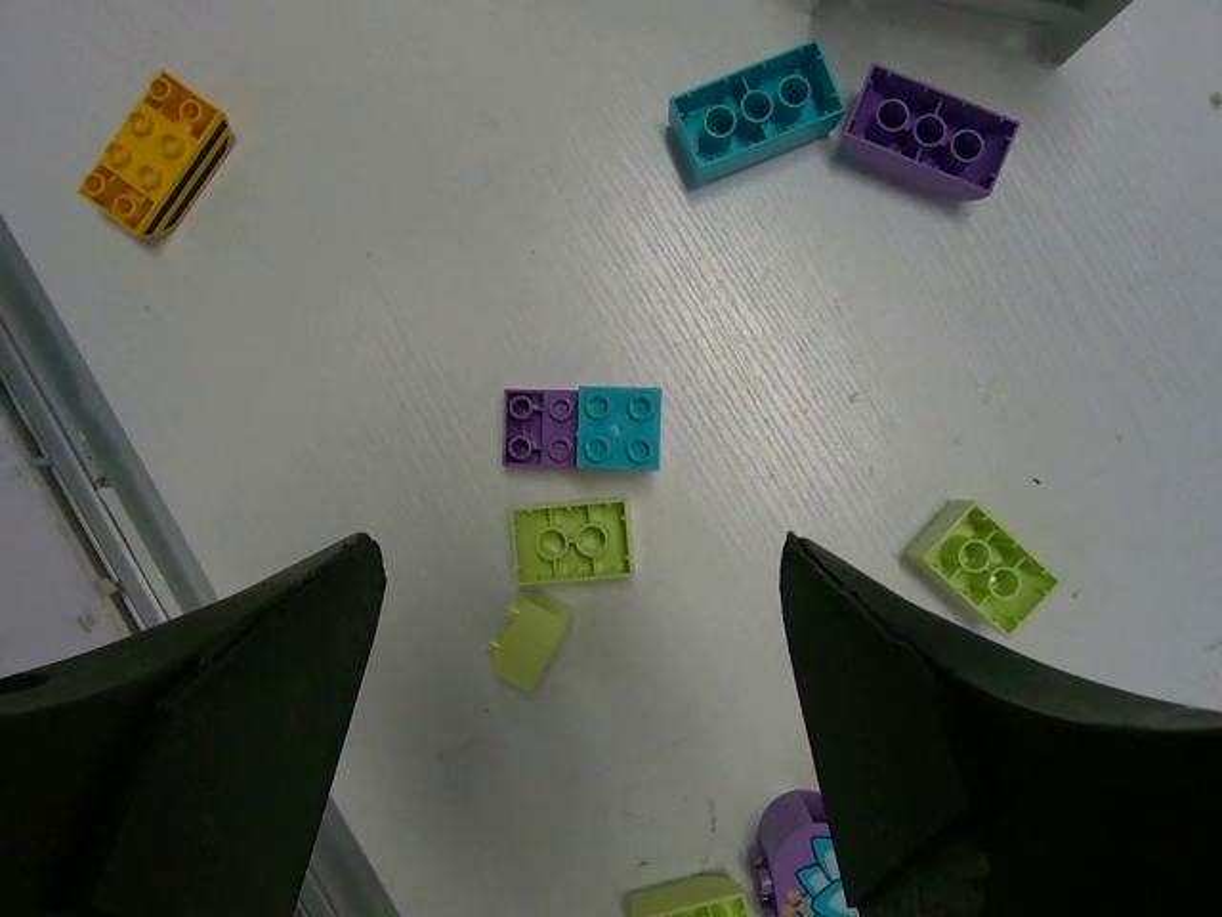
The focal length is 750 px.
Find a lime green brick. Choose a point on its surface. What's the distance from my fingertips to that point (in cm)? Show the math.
Where the fingertips would meet: at (579, 553), depth ~ 14.9 cm
Lime green brick: at (573, 543), depth ~ 31.0 cm
Ahead = object depth - fingertip depth = 31.0 - 14.9 = 16.1 cm
Right of the fingertips ~ -0.9 cm
Down from the fingertips ~ 1.4 cm
Straight-line distance = sqrt(ahead**2 + right**2 + down**2) = sqrt(16.1**2 + (-0.9)**2 + 1.4**2) = 16.2 cm
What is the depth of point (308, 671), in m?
0.11
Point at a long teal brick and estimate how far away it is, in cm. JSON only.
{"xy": [760, 109], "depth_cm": 30.9}
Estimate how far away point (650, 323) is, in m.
0.32
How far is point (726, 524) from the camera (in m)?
0.32
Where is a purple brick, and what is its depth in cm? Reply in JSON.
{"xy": [932, 130], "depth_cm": 30.2}
